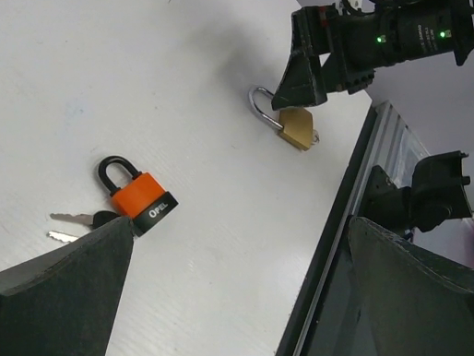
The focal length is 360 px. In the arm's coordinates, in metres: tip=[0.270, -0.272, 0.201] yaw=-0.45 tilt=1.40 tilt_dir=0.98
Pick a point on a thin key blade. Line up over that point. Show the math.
Thin key blade: at (83, 219)
Spot straight below the gripper: (88, 289)
Gap right in the image ≈ -0.016 m
Gap up in the image ≈ 0.053 m
Image right, in the arm's axes = (cos(yaw), sin(yaw)) = (cos(-0.45), sin(-0.45)) = (0.900, -0.435)
Image up, in the arm's axes = (-sin(yaw), cos(yaw)) = (0.435, 0.900)
Move = gap right · image right + gap up · image up = -0.016 · (0.900, -0.435) + 0.053 · (0.435, 0.900) = (0.009, 0.055) m
Target = tip + move = (0.270, -0.272) + (0.009, 0.055) = (0.279, -0.217) m
Length of the move = √(0.009² + 0.055²) = 0.056 m
Already lined up (within 0.02 m)? 0.056 ≥ 0.02, so no
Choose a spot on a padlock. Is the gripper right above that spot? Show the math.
Padlock: at (143, 201)
Spot straight below the gripper: (88, 289)
Gap right in the image ≈ 0.024 m
Gap up in the image ≈ 0.074 m
Image right, in the arm's axes = (cos(yaw), sin(yaw)) = (cos(-0.45), sin(-0.45)) = (0.900, -0.435)
Image up, in the arm's axes = (-sin(yaw), cos(yaw)) = (0.435, 0.900)
Move = gap right · image right + gap up · image up = 0.024 · (0.900, -0.435) + 0.074 · (0.435, 0.900) = (0.054, 0.056) m
Target = tip + move = (0.270, -0.272) + (0.054, 0.056) = (0.324, -0.216) m
Length of the move = √(0.054² + 0.056²) = 0.078 m
Lined up (within 0.02 m)? 0.078 ≥ 0.02, so no
